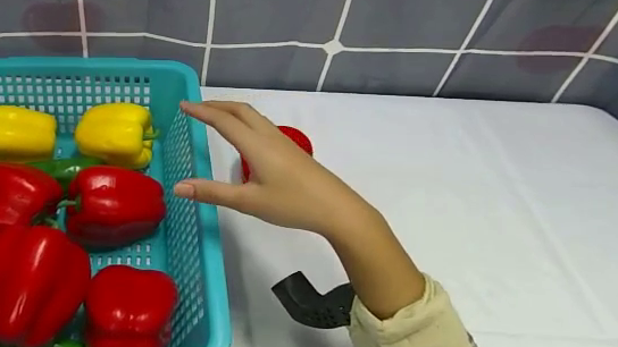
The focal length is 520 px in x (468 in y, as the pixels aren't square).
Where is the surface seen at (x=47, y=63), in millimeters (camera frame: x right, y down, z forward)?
(-268, -126, 494)

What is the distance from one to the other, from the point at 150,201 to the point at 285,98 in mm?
290

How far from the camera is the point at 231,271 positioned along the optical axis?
1.633 feet

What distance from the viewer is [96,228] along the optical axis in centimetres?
43.9

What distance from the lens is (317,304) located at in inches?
15.17

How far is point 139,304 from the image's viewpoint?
371mm

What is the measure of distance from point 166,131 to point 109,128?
7.4cm

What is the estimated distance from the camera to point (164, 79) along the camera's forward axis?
1.735 feet

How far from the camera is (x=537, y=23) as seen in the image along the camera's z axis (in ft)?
2.285

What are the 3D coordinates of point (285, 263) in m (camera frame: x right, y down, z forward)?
(-0.024, 0.093, 0.518)

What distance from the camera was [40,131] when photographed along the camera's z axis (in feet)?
1.583

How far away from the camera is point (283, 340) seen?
470 mm

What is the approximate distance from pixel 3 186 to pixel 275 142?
241 mm

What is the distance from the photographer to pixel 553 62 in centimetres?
76.3

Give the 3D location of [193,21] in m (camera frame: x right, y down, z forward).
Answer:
(-0.130, -0.197, 0.590)
